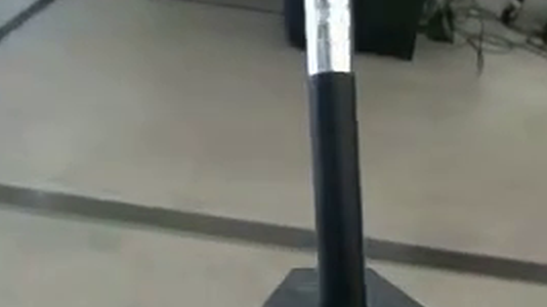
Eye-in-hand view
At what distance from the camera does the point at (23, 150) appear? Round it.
183 cm.

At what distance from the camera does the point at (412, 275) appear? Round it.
150 cm.

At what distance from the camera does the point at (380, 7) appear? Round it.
235 cm.

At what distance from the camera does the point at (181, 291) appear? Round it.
142 cm.

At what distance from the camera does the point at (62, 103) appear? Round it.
204 cm.

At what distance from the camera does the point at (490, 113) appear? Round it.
212 cm.

